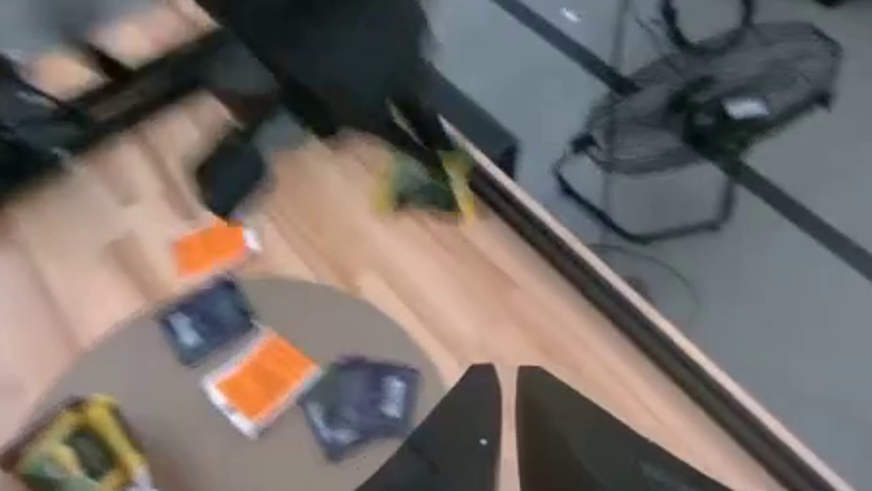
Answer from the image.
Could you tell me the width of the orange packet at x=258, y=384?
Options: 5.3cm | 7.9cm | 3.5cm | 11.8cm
7.9cm
